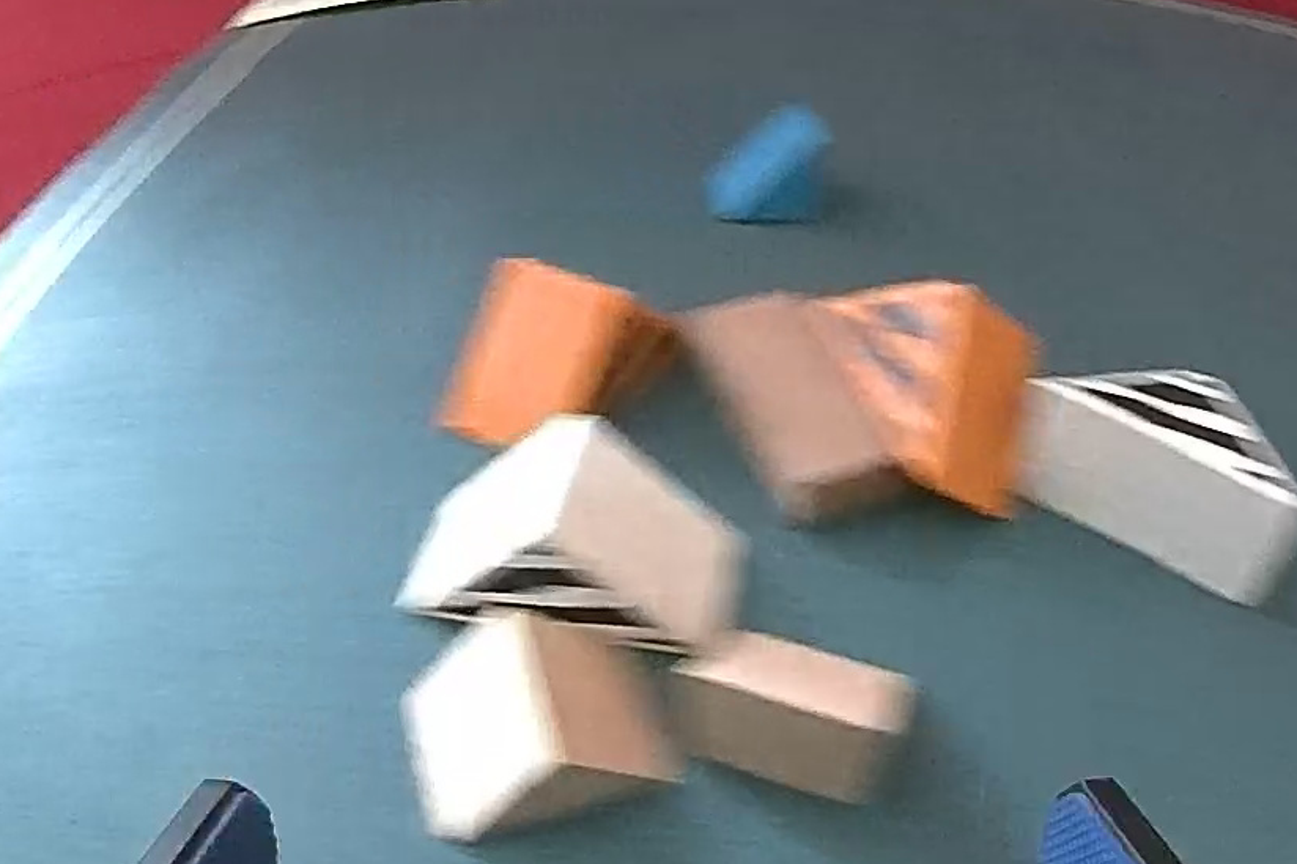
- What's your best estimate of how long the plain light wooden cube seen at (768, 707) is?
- roughly 0.035 metres
